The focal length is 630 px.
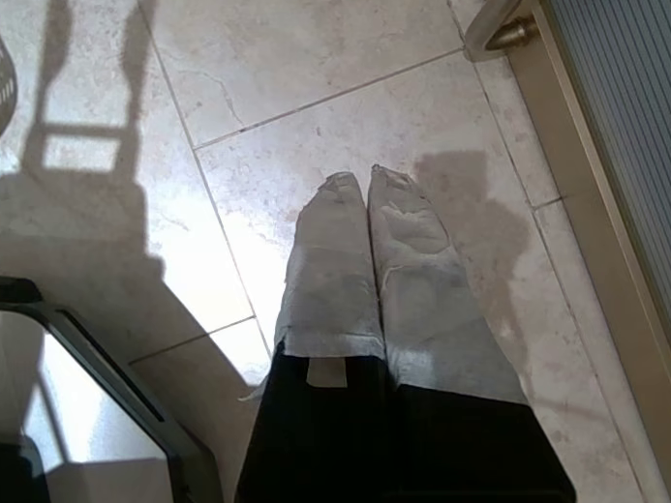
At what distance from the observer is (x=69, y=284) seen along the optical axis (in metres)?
0.661

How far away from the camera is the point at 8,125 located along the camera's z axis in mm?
656

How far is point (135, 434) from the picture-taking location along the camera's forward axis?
17.27 inches

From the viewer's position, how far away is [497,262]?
26.37 inches

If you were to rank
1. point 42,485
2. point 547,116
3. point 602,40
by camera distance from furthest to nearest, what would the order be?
point 547,116 → point 602,40 → point 42,485

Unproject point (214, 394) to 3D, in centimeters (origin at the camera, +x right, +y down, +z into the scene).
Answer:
(-12.8, 15.0, 66.7)

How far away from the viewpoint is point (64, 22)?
0.654 meters

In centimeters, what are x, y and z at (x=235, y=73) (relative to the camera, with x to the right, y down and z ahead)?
(-10.7, -19.1, 66.1)

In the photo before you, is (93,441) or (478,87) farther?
(478,87)

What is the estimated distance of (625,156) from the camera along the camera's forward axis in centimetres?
52.6

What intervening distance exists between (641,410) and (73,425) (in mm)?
559

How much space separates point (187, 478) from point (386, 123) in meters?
0.399

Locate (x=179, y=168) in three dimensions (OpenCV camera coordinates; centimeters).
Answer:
(-16.6, -8.9, 66.1)

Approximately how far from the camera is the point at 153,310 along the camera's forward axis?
0.664 meters

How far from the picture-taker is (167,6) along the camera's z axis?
0.657 meters

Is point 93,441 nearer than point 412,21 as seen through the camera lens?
Yes

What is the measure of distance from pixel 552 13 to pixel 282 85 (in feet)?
0.905

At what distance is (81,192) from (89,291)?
0.351ft

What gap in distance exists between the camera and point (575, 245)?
0.669m

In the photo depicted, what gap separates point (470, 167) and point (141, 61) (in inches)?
14.59

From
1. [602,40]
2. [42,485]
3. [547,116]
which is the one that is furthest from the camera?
[547,116]

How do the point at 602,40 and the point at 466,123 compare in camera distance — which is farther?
the point at 466,123

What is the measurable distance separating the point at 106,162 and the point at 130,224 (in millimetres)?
72
